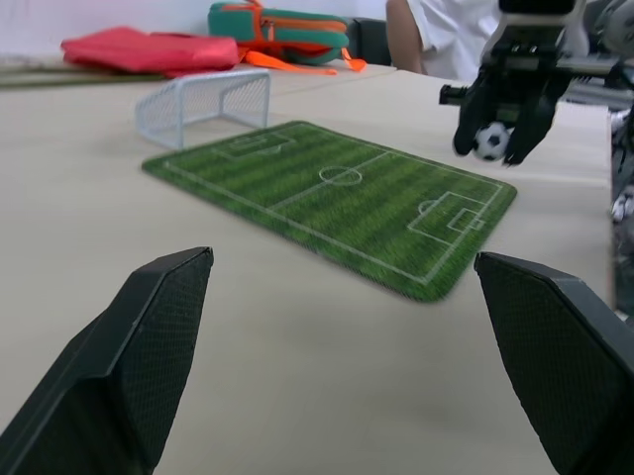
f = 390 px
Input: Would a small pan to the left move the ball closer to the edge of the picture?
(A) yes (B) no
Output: A
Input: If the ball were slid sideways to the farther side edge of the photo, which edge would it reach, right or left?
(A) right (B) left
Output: B
